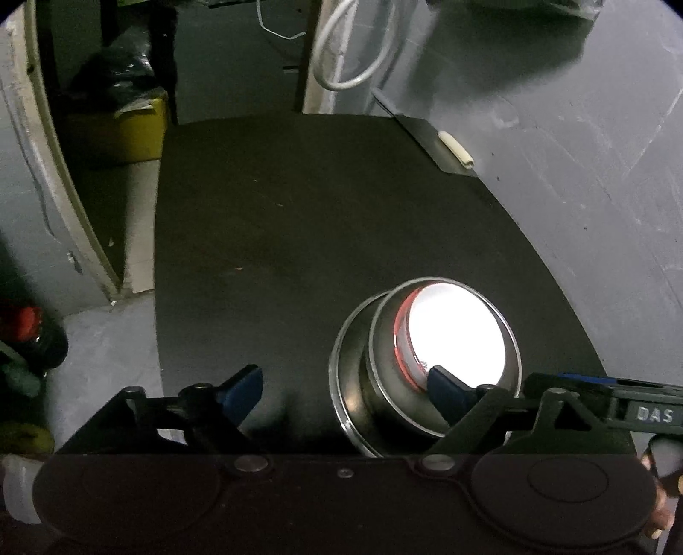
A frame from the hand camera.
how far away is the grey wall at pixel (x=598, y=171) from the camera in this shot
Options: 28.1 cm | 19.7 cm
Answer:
28.1 cm
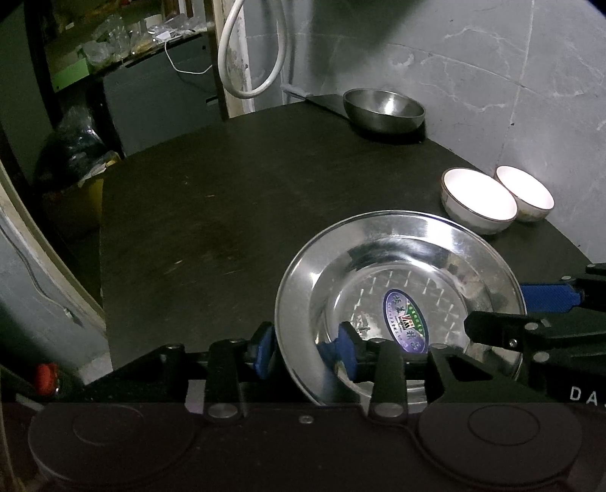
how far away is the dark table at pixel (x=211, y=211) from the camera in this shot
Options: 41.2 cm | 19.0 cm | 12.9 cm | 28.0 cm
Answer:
28.0 cm
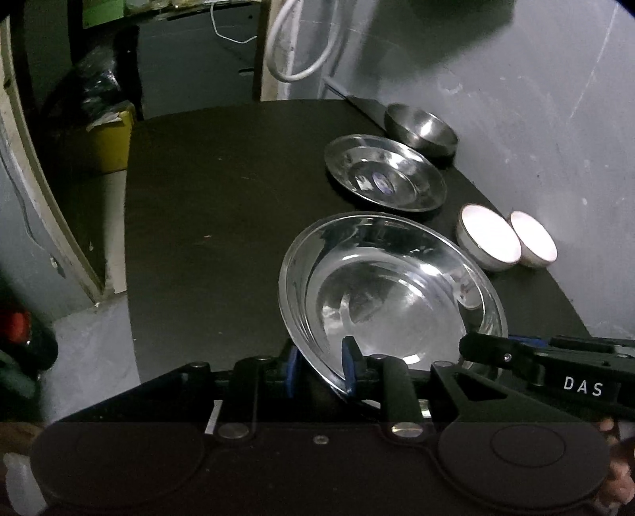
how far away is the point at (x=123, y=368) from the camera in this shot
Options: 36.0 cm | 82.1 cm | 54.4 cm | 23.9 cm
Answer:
82.1 cm
